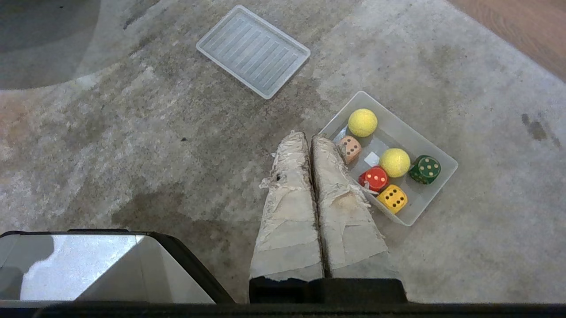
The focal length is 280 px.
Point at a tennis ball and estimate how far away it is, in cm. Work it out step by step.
Pixel: (362, 120)
Endpoints: (348, 123), (377, 123)
Apparent size = 377 − 348 = 29 px
Physical size ≈ 6.3 cm
Distance from the camera = focal length × physical size / apparent size = 280 × 6.3 / 29 = 60.8 cm
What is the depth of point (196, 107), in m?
0.72
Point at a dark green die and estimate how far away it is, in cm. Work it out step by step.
Pixel: (425, 170)
Endpoints: (416, 181), (433, 158)
Apparent size = √((433 − 416)² + (181 − 158)²) = 29 px
Physical size ≈ 6.0 cm
Distance from the camera = focal length × physical size / apparent size = 280 × 6.0 / 29 = 57.9 cm
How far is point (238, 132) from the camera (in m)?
0.70
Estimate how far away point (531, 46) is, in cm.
72.3
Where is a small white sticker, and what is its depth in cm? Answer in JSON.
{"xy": [372, 159], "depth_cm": 65.7}
